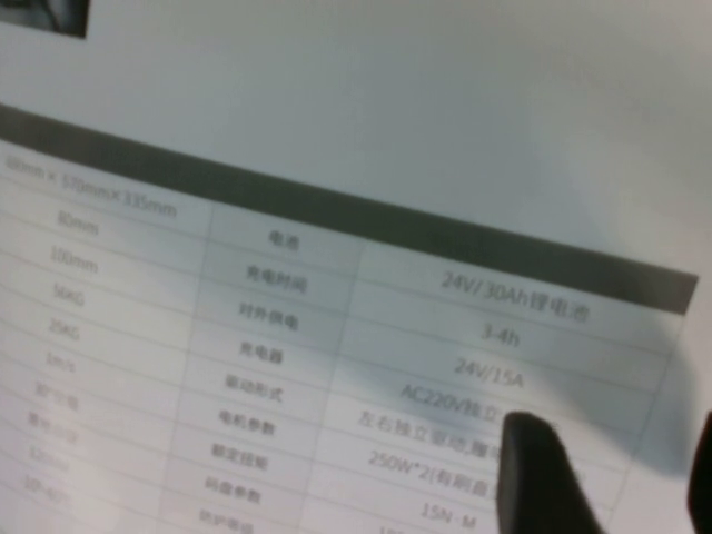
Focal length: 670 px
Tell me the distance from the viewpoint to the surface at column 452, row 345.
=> About 13 cm
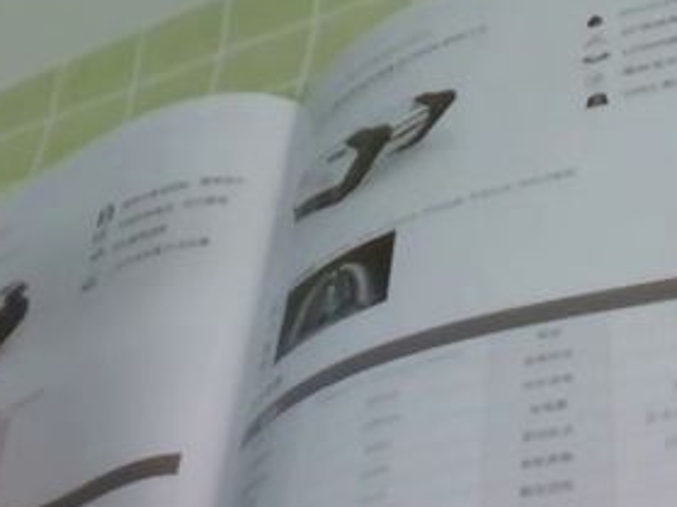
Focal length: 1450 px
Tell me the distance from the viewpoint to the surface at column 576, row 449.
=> About 33 cm
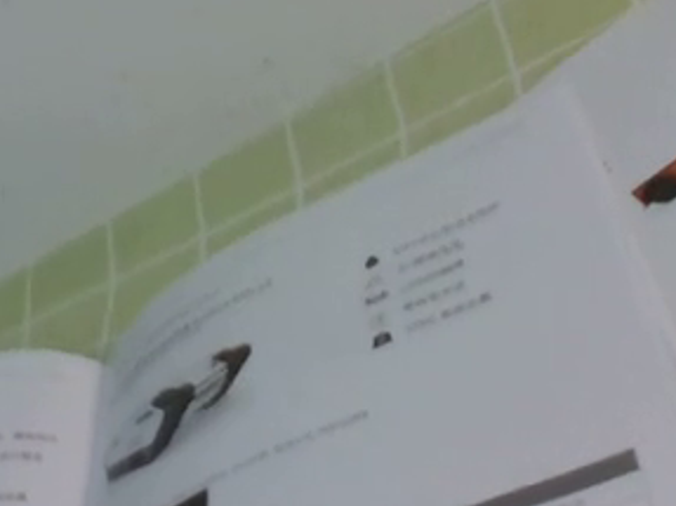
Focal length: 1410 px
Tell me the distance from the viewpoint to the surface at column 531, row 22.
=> About 50 cm
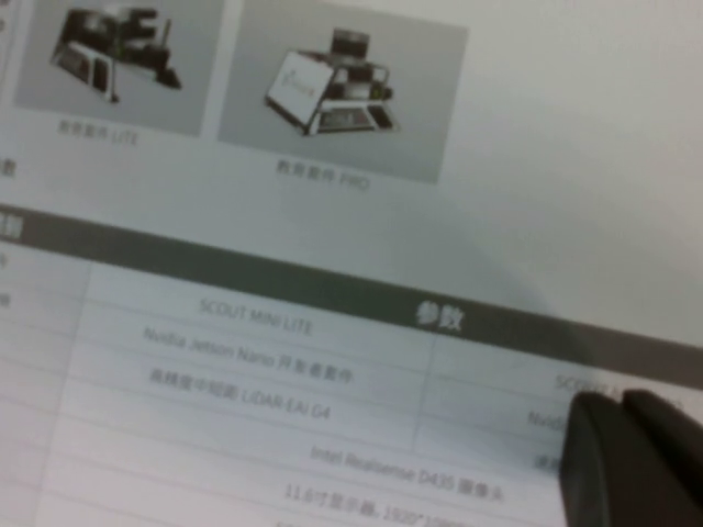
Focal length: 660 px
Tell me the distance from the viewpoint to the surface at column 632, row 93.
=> About 11 cm
